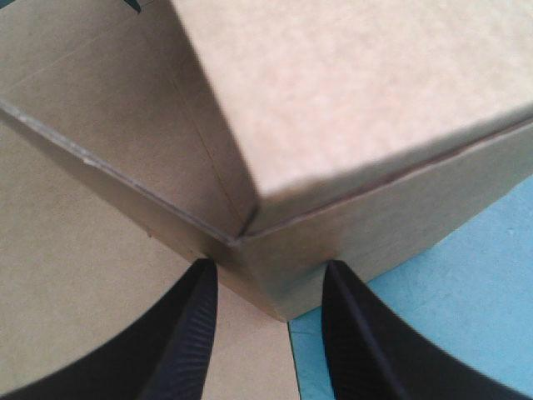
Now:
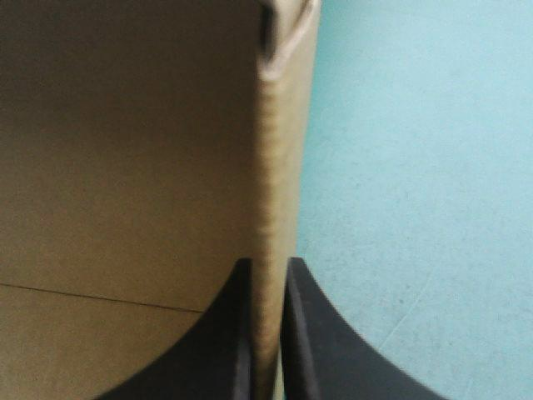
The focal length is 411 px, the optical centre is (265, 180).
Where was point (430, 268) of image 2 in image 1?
out of view
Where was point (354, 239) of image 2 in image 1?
out of view
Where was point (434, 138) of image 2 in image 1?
out of view
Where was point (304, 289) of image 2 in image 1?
on the gripper
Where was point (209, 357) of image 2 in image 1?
on the gripper
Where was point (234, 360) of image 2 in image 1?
on the gripper
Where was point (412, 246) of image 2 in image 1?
out of view
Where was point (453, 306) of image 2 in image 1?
out of view
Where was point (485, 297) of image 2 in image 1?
out of view
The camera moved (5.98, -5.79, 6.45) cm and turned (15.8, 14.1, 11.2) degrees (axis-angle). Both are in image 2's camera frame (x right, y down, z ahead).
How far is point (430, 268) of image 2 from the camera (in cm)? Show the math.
Match in image 1: out of view, so can't triangulate
Depth by eye: about 23.7 cm
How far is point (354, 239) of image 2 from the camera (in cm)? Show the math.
Match in image 1: out of view, so can't triangulate
Depth by eye: about 24.8 cm
